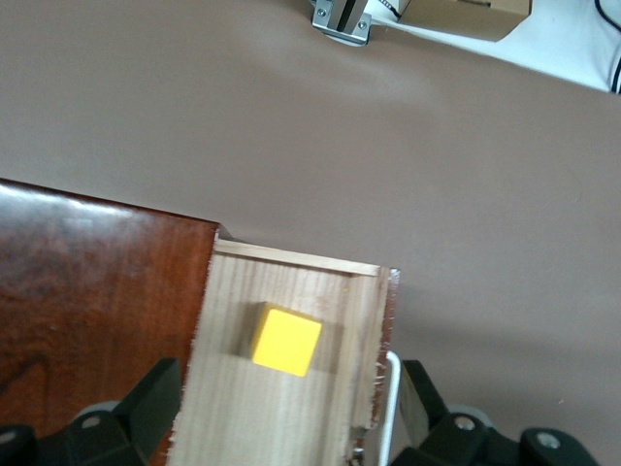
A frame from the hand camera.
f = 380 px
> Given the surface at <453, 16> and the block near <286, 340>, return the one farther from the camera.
The surface at <453, 16>
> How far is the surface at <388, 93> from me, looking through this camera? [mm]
Approx. 530 mm
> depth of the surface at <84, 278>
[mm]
Approx. 257 mm
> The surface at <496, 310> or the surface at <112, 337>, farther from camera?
The surface at <496, 310>
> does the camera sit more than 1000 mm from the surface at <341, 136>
No
